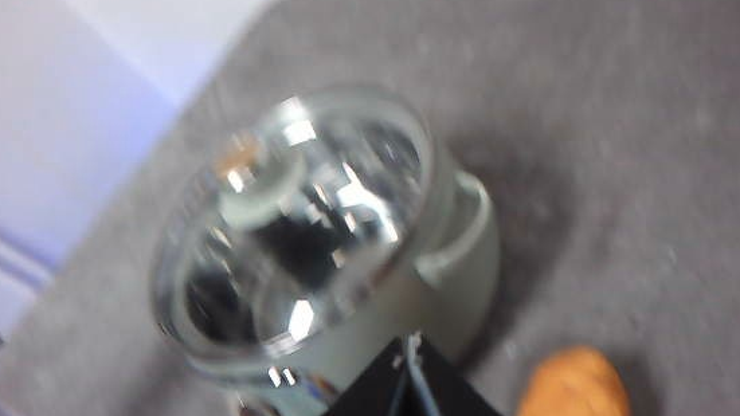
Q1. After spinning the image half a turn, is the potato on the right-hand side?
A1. no

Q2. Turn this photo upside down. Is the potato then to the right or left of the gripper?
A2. left

